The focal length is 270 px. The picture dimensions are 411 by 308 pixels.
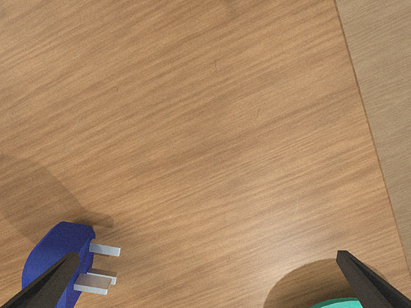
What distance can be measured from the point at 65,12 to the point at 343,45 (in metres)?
0.14

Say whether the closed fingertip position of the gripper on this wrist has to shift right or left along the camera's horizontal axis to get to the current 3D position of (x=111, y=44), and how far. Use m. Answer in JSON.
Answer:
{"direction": "left", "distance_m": 0.048}

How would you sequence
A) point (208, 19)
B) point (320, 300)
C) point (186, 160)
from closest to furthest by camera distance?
point (208, 19) < point (186, 160) < point (320, 300)

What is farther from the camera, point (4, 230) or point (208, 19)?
point (4, 230)

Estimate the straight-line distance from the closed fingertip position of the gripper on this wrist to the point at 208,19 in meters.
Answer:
0.11

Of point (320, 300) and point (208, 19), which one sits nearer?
point (208, 19)

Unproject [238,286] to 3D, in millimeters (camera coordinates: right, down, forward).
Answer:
(23, 92, 189)

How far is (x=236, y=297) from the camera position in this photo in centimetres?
19.2

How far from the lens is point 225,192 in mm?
165

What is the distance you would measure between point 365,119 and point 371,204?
55 mm

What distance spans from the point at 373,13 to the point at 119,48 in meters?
0.82

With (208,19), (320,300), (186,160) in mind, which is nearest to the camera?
(208,19)

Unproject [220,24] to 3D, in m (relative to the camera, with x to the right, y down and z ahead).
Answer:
(0.007, -0.064, 0.135)

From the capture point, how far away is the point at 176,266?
0.601 feet

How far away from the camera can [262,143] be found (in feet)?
0.51

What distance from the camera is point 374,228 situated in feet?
0.57

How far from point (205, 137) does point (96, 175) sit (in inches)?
2.70

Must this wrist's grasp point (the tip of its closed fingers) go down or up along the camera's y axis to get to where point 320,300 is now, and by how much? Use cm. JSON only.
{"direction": "down", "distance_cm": 6.8}

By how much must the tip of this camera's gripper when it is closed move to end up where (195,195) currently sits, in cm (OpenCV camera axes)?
(-0.7, -1.1, 7.0)

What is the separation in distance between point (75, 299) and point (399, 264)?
0.21 metres

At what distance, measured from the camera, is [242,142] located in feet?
0.51

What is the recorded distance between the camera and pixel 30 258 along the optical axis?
13.4 cm

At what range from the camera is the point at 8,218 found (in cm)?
17.0

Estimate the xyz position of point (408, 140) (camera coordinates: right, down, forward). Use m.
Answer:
(0.619, -0.041, 0.832)

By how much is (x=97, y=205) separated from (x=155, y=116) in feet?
0.22

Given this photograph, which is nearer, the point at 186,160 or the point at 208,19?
the point at 208,19

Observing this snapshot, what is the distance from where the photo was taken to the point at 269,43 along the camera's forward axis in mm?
138
